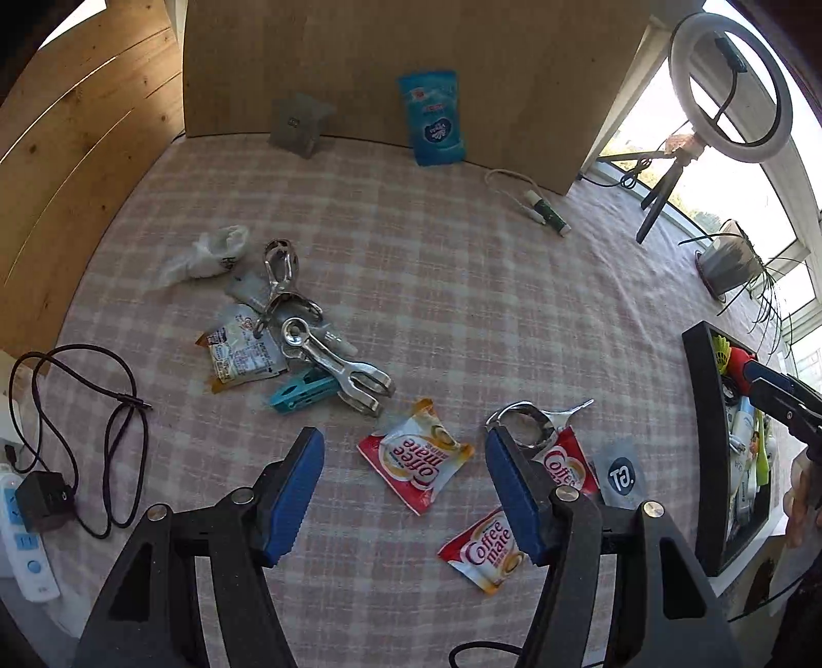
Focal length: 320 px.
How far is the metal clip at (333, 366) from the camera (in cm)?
20.5
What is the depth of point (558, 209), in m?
0.329
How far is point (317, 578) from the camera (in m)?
0.148
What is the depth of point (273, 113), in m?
0.256
